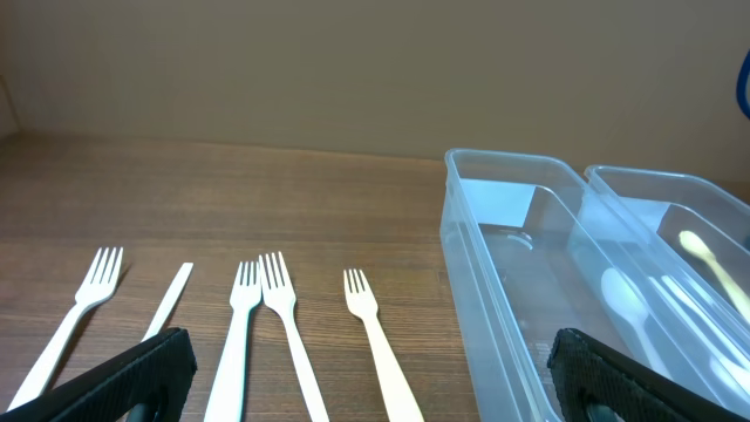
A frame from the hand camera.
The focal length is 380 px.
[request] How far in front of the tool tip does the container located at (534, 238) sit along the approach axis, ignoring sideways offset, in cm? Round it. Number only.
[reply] 32
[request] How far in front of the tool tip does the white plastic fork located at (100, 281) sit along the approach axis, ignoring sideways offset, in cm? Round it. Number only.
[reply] 20
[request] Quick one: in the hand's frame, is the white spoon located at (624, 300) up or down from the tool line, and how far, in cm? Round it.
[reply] down 14
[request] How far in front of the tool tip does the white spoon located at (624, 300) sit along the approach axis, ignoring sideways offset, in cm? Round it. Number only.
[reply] 19
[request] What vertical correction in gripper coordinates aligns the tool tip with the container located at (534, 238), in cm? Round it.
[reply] down 15
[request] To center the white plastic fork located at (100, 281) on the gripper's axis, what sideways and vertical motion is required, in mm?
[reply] left 244 / down 130
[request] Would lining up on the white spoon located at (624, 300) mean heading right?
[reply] Yes
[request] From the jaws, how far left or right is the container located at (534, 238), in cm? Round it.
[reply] right 19
